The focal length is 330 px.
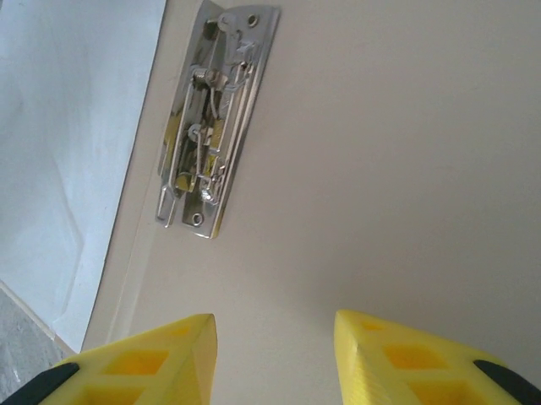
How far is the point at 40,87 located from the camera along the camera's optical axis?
0.239 meters

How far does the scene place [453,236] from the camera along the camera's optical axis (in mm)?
99

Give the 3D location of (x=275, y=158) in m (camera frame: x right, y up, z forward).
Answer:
(0.002, 0.018, 0.133)

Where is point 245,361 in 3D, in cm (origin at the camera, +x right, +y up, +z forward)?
(-1.1, -6.6, 13.6)

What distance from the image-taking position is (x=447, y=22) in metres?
0.104

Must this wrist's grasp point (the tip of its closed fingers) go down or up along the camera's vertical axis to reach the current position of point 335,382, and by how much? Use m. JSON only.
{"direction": "down", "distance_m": 0.028}

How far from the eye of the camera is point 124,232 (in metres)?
0.180

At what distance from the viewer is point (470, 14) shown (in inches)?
3.97

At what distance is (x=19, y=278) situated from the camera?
0.238 m

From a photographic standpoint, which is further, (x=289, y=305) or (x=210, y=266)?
(x=210, y=266)

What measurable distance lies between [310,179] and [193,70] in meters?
0.082

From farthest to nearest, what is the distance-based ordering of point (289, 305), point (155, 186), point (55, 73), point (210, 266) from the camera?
point (55, 73), point (155, 186), point (210, 266), point (289, 305)

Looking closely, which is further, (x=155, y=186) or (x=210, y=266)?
(x=155, y=186)

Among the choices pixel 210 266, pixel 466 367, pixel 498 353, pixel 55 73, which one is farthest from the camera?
pixel 55 73

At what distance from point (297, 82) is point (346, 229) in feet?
0.199

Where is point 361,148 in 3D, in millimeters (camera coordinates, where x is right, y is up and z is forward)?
(31, 19, 115)

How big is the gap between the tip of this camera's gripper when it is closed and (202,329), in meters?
0.023

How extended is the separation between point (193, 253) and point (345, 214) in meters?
0.075

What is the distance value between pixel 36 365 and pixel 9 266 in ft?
0.260

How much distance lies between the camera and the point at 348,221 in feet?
0.381

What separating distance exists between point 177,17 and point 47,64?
13.4cm

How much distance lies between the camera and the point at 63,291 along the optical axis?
20.8cm

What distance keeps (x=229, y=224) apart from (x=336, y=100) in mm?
67

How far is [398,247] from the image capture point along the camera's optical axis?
0.352 feet

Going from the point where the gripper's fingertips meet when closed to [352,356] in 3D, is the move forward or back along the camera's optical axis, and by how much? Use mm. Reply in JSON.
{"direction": "back", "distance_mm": 19}

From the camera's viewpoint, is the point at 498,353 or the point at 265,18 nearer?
the point at 498,353

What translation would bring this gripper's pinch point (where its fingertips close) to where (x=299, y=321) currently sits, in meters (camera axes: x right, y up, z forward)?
(0.010, -0.009, 0.031)
